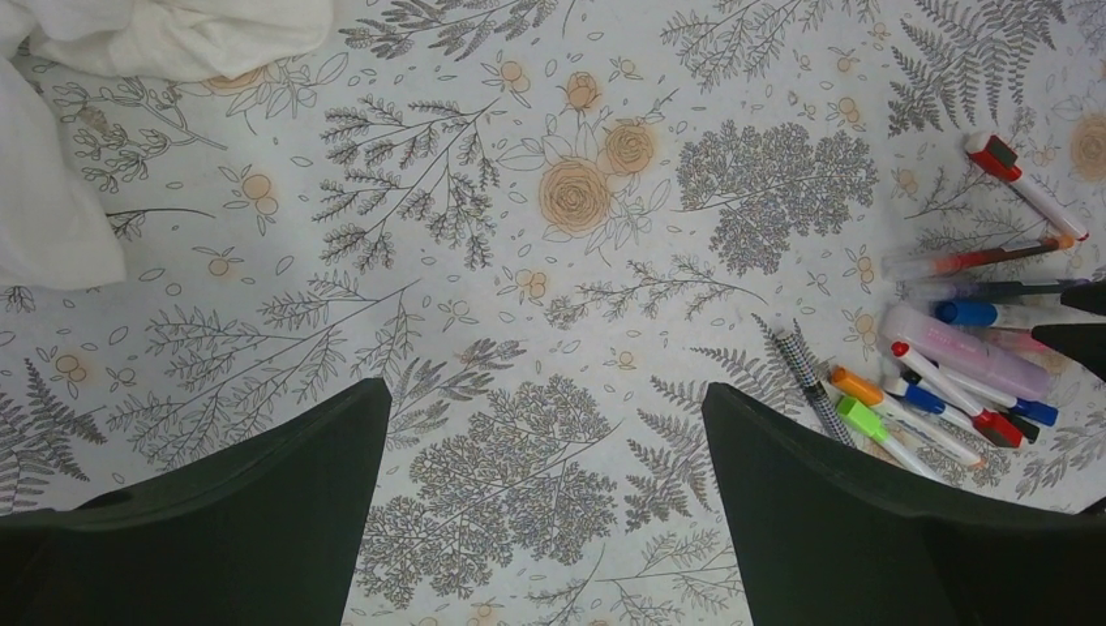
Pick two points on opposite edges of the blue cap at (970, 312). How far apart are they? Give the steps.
Actual size ≈ 3.7 cm
Edges: (934, 311), (996, 314)
Size in pixels = √((996 - 934)² + (314 - 311)²) = 62 px
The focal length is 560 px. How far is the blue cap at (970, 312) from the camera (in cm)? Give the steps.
Depth = focal length · actual size / size in pixels = 560 · 3.7 / 62 = 33.4 cm
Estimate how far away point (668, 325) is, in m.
0.32
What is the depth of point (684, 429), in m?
0.32
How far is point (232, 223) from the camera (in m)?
0.27
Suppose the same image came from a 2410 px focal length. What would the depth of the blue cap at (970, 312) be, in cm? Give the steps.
Depth = focal length · actual size / size in pixels = 2410 · 3.7 / 62 = 143.8 cm
